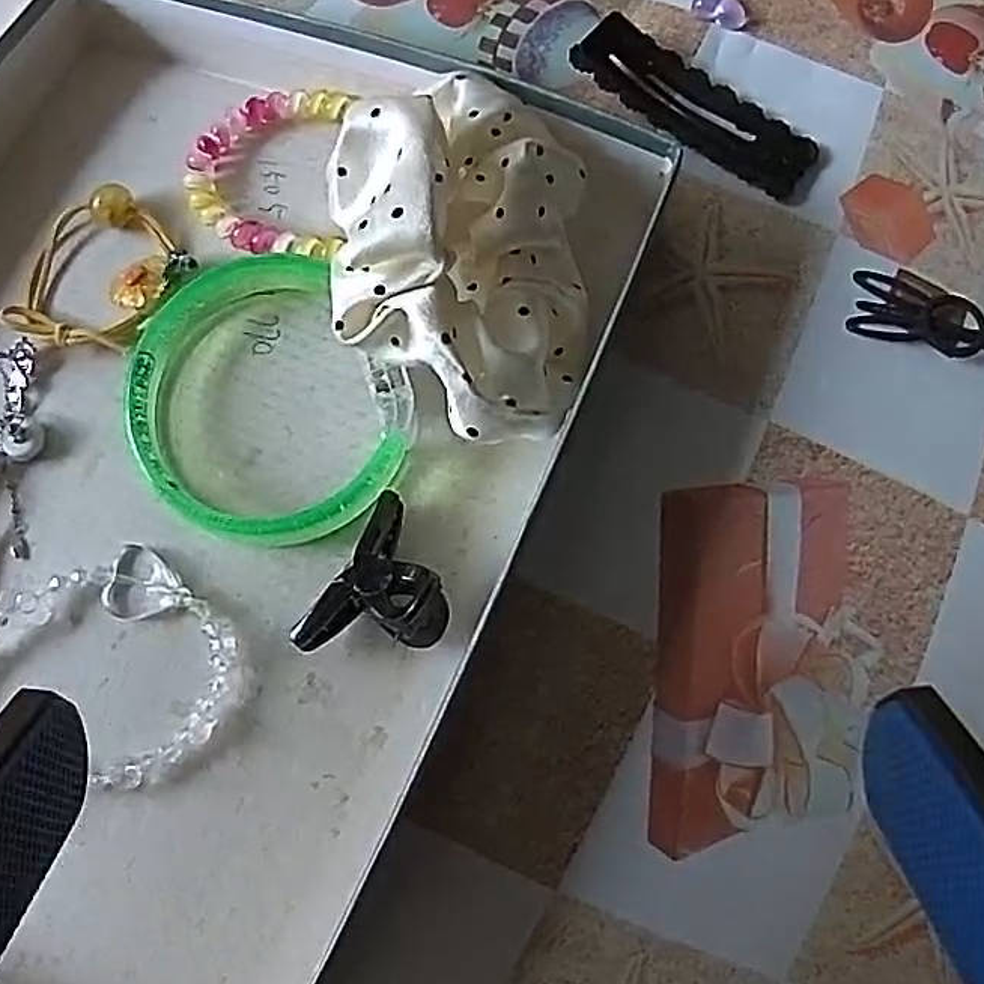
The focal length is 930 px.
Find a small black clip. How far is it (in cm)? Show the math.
Location: (400, 593)
Endpoints: (345, 570), (442, 633)
Span in pixels = sqrt((442 - 345)^2 + (633 - 570)^2) = 116 px
True span: about 2.8 cm
Distance = focal length * true span / span in pixels = 930 * 2.8 / 116 = 22.4 cm
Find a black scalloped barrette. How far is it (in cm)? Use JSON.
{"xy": [667, 91], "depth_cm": 27.1}
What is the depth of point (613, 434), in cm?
24.0
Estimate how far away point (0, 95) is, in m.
0.255
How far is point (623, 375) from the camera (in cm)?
24.5
